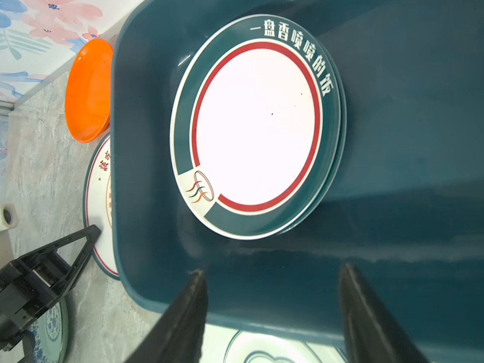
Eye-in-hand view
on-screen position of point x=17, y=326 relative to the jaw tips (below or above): below
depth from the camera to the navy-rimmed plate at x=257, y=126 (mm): 221
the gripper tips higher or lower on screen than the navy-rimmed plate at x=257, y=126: lower
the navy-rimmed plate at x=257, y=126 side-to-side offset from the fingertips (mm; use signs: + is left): 15
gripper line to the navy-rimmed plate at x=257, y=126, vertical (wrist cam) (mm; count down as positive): -3
